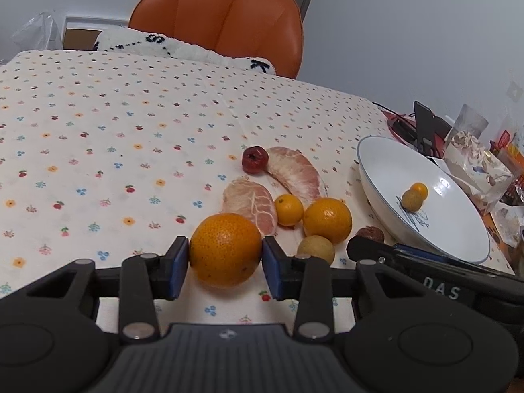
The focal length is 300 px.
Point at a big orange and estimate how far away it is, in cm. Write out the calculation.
Position in the image: (226, 241)
Opposite edges: (225, 213), (225, 288)
Apparent size = 288 - 213 = 75 px
Physical size ~ 3.8 cm
Depth = focal length * physical size / apparent size = 300 * 3.8 / 75 = 15.2 cm
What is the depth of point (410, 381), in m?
0.038
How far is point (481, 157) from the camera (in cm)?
38.3
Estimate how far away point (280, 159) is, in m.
0.284
